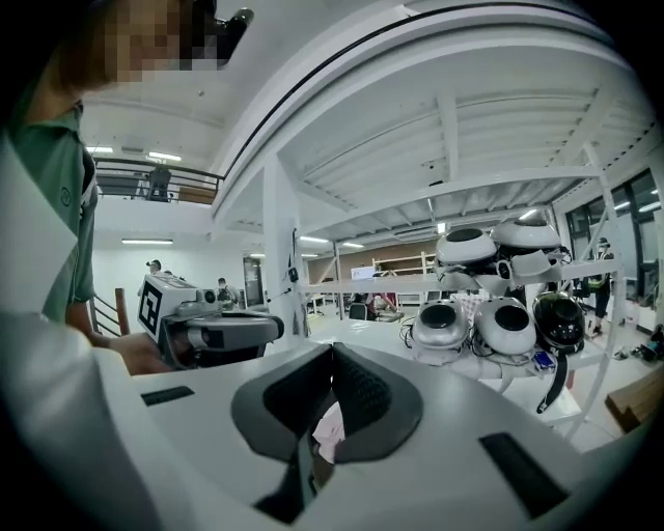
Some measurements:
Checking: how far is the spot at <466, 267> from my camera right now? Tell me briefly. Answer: The spot at <466, 267> is at a depth of 0.5 metres.
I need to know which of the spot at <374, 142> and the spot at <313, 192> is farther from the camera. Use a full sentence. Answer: As for the spot at <374, 142> and the spot at <313, 192>, the farther away is the spot at <313, 192>.
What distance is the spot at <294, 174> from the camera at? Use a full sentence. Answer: As far as I can tell, the spot at <294, 174> is 1.3 metres from the camera.
